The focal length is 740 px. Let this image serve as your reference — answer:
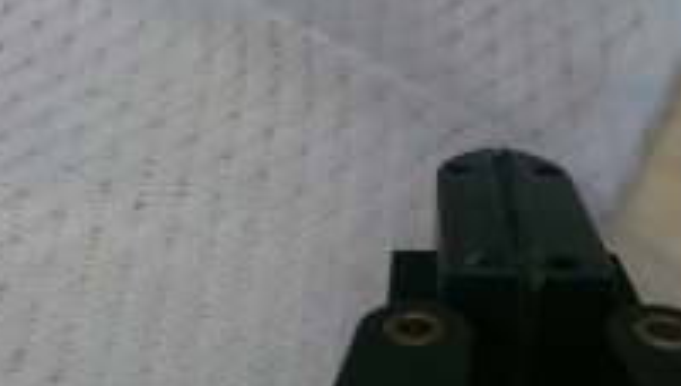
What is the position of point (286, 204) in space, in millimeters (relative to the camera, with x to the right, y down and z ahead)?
(-8, 2, 117)

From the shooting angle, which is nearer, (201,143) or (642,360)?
(642,360)

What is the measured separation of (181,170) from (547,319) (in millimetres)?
68

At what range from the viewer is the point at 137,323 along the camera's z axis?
111 mm

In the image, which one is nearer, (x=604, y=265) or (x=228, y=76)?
(x=604, y=265)

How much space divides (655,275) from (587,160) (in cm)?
2.1

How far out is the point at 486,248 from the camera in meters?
0.08

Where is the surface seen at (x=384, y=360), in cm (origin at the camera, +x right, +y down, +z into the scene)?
(0.4, 1.5, 6.7)

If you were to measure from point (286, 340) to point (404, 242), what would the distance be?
0.89 inches

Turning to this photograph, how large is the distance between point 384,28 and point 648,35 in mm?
47

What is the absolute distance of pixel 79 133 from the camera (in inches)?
4.94

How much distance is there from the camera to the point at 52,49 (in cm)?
13.3

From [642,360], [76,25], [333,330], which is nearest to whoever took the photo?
[642,360]

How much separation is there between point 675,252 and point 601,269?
4.5 centimetres

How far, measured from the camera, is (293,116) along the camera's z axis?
0.403 feet

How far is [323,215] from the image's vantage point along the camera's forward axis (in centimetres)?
11.6

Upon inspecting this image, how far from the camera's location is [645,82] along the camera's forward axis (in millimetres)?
120

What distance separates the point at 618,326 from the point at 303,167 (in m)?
0.06

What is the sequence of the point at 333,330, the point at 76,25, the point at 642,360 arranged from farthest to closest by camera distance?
the point at 76,25, the point at 333,330, the point at 642,360

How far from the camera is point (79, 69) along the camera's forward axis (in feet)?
0.43

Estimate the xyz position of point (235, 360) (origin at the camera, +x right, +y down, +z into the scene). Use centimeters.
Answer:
(-1.5, 2.4, 10.8)

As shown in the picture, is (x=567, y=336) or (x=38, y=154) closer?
(x=567, y=336)

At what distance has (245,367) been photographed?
0.354ft
